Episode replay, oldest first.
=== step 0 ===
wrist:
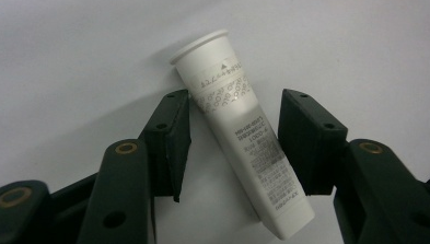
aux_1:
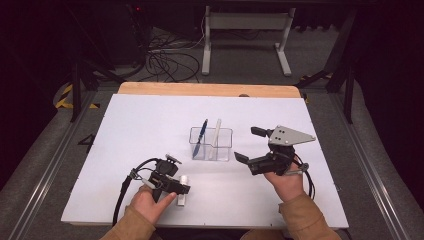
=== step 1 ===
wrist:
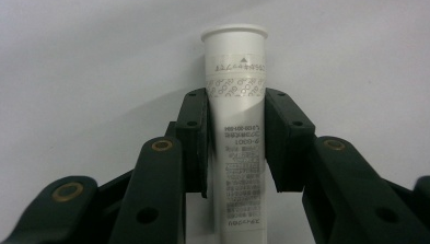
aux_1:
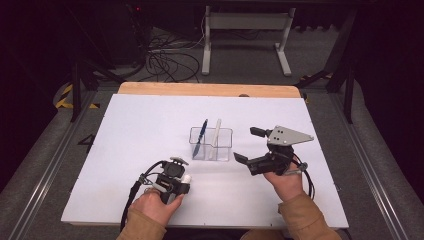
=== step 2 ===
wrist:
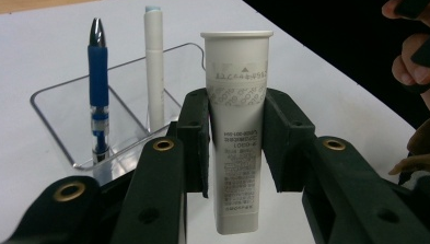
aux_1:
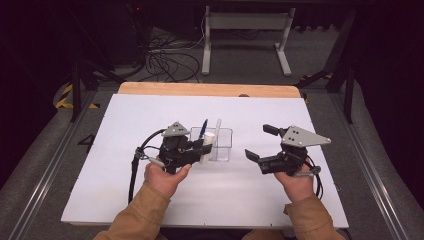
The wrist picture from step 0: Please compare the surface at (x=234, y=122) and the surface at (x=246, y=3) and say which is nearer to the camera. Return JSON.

{"result": "surface at (x=234, y=122)"}

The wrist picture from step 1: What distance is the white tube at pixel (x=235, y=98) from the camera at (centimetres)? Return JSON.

{"result_cm": 8.6}

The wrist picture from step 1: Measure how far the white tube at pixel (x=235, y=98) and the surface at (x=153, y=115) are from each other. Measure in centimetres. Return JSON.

{"result_cm": 4.2}

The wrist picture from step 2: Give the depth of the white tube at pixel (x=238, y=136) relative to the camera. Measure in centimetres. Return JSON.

{"result_cm": 9.8}

